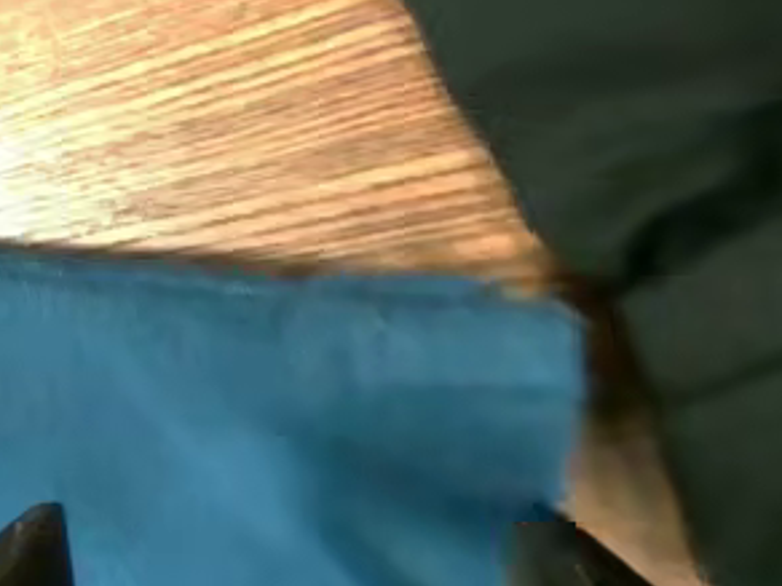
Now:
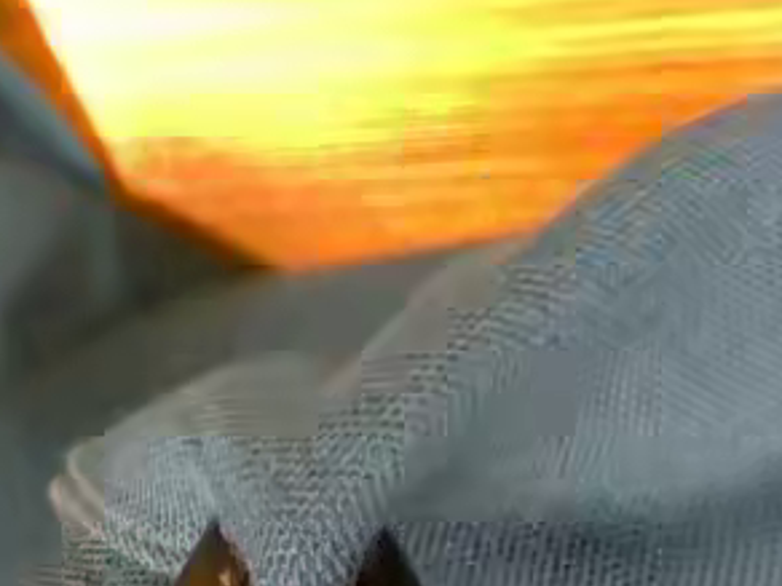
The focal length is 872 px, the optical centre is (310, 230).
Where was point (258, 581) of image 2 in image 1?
moved
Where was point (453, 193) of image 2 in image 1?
out of view
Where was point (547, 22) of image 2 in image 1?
out of view
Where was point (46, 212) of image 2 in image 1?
out of view
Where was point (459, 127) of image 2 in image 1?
out of view
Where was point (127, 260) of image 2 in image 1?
out of view
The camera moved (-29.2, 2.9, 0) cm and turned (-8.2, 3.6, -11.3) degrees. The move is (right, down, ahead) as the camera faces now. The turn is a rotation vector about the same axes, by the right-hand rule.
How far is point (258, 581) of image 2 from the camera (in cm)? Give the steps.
Same point in image 1: it moved, so can't triangulate
Depth ≈ 7.7 cm
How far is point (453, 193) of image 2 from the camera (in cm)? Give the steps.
Same point in image 1: out of view, so can't triangulate
Depth ≈ 19.5 cm
